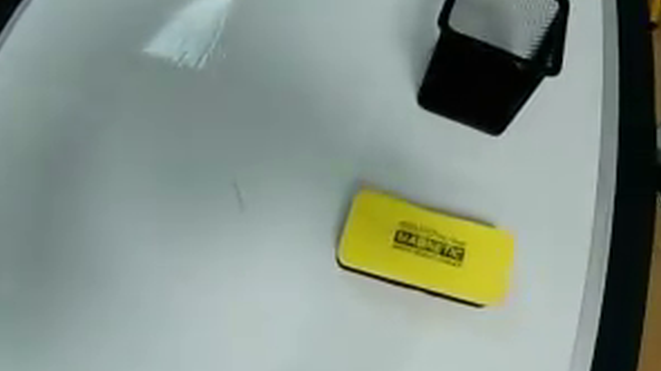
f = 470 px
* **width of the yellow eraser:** 48 millimeters
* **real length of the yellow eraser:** 109 millimeters
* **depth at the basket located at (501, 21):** 315 millimeters
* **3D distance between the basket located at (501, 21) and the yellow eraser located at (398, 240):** 174 millimeters
